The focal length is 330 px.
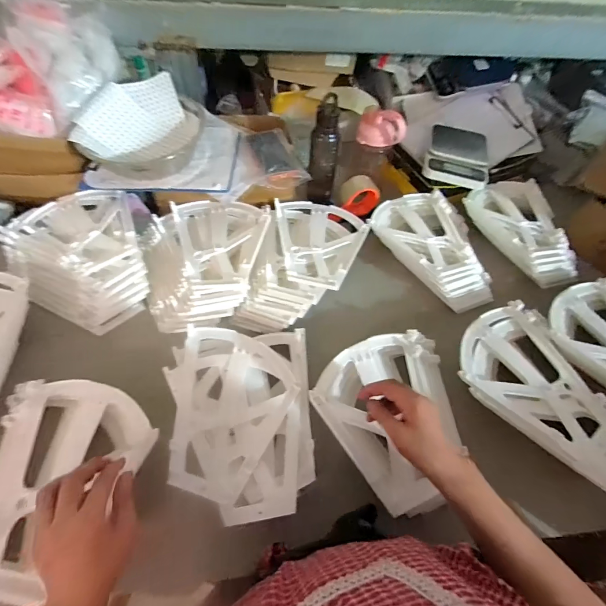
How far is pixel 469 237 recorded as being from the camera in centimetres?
80.8

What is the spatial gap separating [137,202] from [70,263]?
200 millimetres

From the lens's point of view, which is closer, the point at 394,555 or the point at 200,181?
the point at 394,555

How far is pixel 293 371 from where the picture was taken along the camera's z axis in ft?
1.834

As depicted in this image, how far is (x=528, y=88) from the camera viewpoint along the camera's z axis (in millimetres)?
1396

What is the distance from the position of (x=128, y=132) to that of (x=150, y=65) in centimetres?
22.3

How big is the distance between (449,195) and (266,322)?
59.8 centimetres

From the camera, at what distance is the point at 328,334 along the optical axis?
0.727 metres

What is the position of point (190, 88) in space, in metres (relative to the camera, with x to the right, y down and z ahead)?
(-0.285, -0.544, 0.826)

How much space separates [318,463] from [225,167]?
1.972 feet

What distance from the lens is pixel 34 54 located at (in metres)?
0.636

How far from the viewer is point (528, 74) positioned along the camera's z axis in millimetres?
1348

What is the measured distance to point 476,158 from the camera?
0.799m

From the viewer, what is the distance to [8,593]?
380 mm

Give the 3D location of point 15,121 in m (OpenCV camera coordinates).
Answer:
(-0.555, -0.351, 0.629)

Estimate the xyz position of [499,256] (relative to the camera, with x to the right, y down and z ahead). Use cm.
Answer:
(46.0, -10.9, 76.4)

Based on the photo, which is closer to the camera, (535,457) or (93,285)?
(93,285)

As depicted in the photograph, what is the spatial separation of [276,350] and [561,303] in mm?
553

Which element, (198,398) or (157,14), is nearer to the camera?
(198,398)

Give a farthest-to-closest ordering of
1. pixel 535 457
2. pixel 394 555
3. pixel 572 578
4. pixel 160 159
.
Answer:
pixel 535 457
pixel 160 159
pixel 572 578
pixel 394 555

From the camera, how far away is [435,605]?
23.4 cm

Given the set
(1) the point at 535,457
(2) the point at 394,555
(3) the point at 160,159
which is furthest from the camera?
(1) the point at 535,457

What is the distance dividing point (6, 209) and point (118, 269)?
14.00 inches
